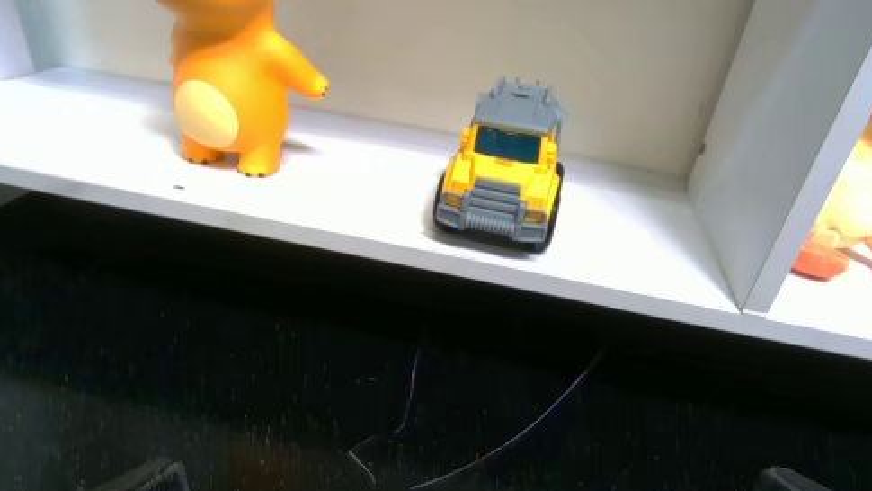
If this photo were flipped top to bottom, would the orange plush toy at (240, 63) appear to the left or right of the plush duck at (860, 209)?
Left.

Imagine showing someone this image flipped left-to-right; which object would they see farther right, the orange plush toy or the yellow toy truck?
The orange plush toy.

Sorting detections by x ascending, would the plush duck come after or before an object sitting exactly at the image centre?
After.

